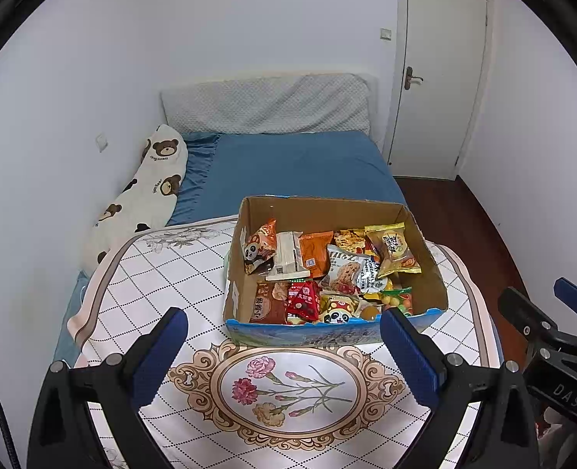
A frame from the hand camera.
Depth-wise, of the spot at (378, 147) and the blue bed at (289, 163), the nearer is the blue bed at (289, 163).
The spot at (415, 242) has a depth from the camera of 16.4 inches.
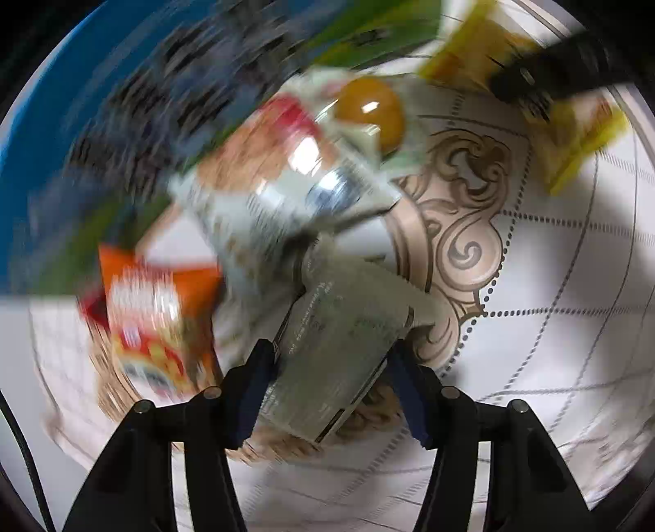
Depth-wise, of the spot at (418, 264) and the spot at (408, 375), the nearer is the spot at (408, 375).
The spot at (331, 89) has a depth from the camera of 4.1 inches.
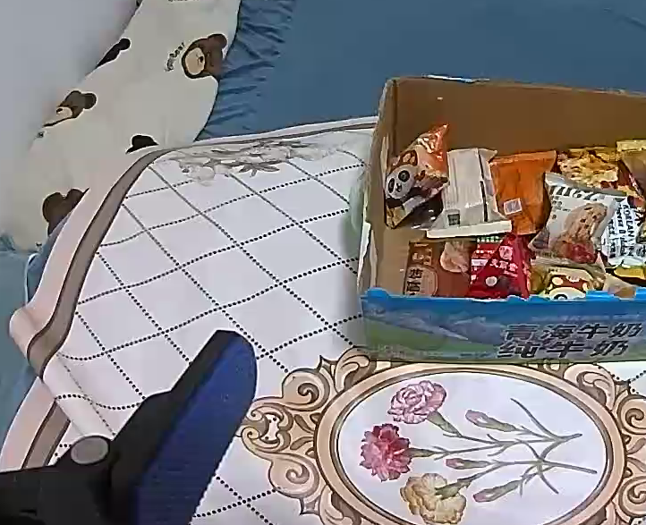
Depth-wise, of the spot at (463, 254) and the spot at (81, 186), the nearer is the spot at (463, 254).
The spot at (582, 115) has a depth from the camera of 19.8 inches.
